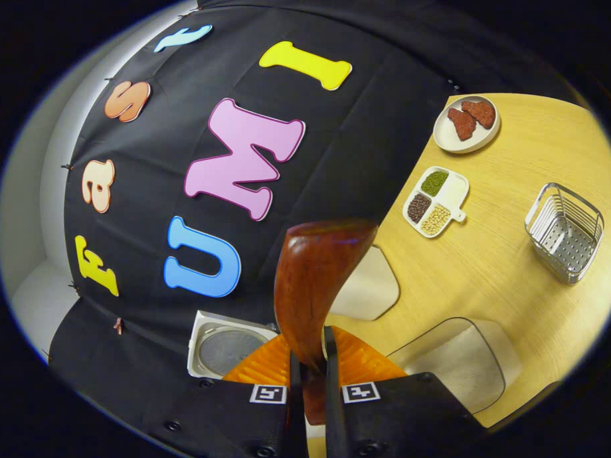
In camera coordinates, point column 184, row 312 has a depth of 72.4 cm.
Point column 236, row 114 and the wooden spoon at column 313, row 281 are 68.7 cm apart.
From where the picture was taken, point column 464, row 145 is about 34.8 cm away.
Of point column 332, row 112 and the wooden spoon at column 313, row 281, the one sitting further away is point column 332, row 112.
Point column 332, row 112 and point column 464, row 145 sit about 40.9 cm from each other.
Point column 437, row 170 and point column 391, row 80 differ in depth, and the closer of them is point column 437, row 170.
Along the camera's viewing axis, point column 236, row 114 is 56.0 cm out.
